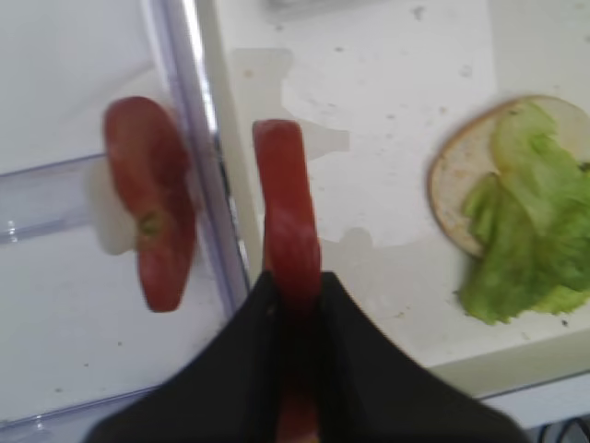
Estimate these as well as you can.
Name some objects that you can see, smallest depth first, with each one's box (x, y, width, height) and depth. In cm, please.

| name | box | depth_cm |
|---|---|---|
| green lettuce leaf | [459, 102, 131, 222] | 22.5 |
| white cutting board | [207, 0, 383, 395] | 22.6 |
| round flatbread | [429, 96, 161, 160] | 22.9 |
| white cutting board | [0, 0, 226, 422] | 24.9 |
| clear plastic container | [0, 8, 247, 435] | 25.2 |

